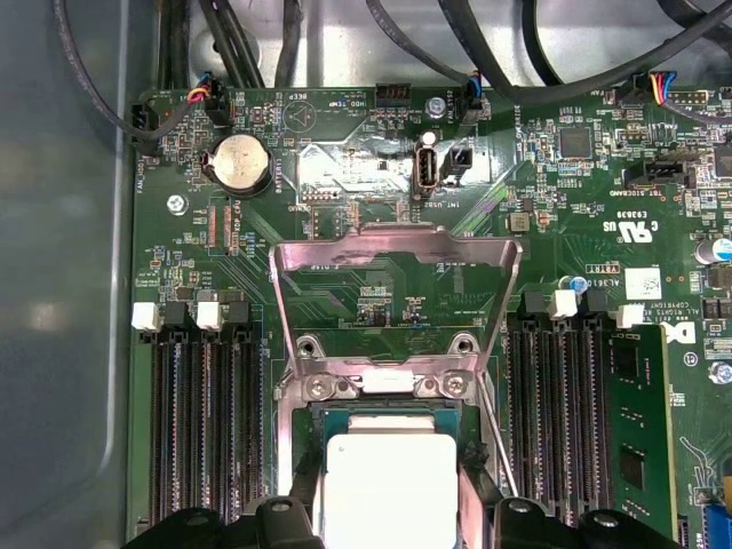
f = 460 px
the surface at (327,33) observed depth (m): 0.19
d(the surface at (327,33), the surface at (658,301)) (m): 0.17
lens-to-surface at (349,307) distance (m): 0.16
